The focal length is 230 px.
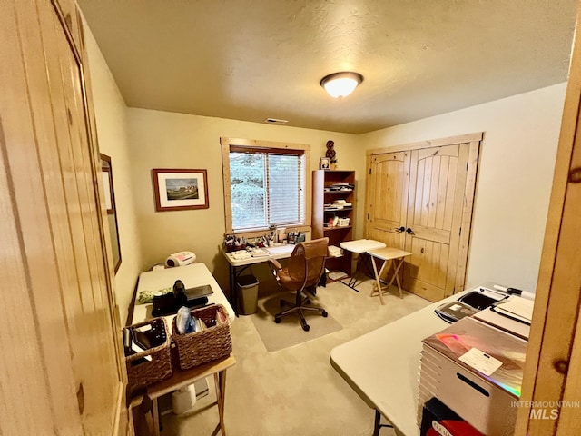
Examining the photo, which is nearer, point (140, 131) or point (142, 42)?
point (142, 42)

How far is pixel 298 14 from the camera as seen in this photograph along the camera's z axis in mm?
1160

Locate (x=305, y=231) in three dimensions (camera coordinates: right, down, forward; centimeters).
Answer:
(24, 21, 376)

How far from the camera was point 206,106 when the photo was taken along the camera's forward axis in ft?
8.18

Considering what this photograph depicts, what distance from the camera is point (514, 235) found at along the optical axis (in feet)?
7.72

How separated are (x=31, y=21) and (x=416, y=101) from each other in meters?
2.79

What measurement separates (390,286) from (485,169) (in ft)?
6.52

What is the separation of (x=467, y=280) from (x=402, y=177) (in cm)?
153

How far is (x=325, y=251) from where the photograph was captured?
2625 mm

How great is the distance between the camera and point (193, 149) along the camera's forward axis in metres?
2.82

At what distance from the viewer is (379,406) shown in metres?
0.88

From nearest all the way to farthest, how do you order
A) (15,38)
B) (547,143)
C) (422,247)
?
(15,38)
(547,143)
(422,247)

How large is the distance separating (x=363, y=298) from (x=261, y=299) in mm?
1414

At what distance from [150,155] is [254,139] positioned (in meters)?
1.27

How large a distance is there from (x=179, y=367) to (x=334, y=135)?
3.59 metres

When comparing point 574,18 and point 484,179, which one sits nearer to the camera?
point 574,18

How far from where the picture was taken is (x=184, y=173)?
280cm

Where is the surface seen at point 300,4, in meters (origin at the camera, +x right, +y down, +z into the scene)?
(0.05, -1.00, 1.10)

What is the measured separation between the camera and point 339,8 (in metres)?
1.12

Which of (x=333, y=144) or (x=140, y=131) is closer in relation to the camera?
(x=140, y=131)

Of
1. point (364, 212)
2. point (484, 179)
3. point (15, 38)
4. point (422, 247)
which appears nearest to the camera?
point (15, 38)

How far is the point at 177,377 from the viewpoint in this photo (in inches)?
43.2

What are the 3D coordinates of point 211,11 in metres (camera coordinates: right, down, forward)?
(-0.38, -1.00, 1.13)
